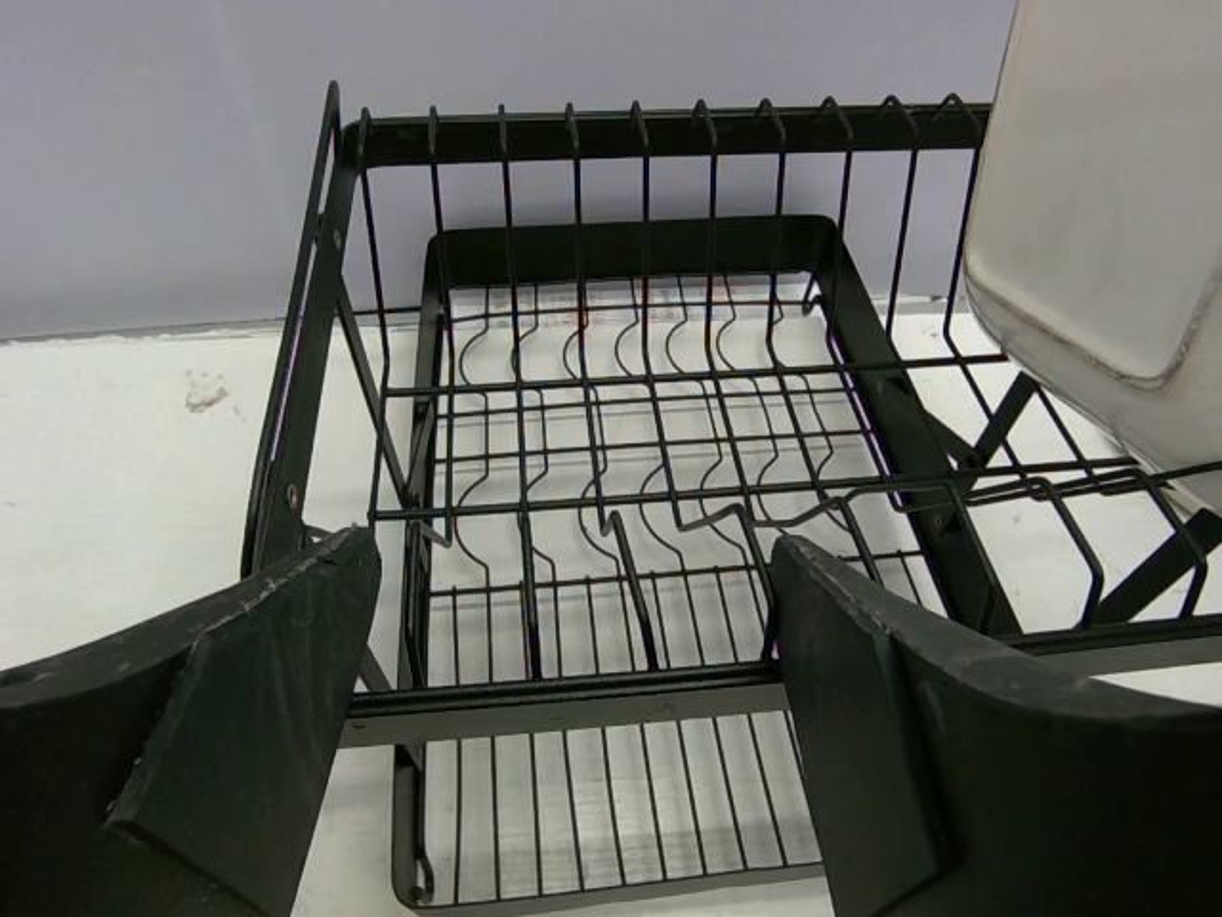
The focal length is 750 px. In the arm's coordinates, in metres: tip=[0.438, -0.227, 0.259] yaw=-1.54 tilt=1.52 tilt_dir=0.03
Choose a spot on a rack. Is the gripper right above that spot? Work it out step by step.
Rack: pixel (673, 342)
Going straight down, the gripper lands at: (549, 816)
Offset right in the picture ≈ 0.071 m
Offset up in the picture ≈ 0.301 m
Picture right, in the arm's axes = (cos(yaw), sin(yaw)) = (cos(-1.54), sin(-1.54)) = (0.031, -1.000)
Picture up, in the arm's axes = (-sin(yaw), cos(yaw)) = (1.000, 0.031)
Move = offset right × picture right + offset up × picture up = 0.071 × (0.031, -1.000) + 0.301 × (1.000, 0.031) = (0.303, -0.062) m
Target = tip + move = (0.438, -0.227) + (0.303, -0.062) = (0.741, -0.289) m
Length of the move = √(0.303² + (-0.062)²) = 0.309 m
Lined up (within 0.02 m)? 0.309 ≥ 0.02, so no
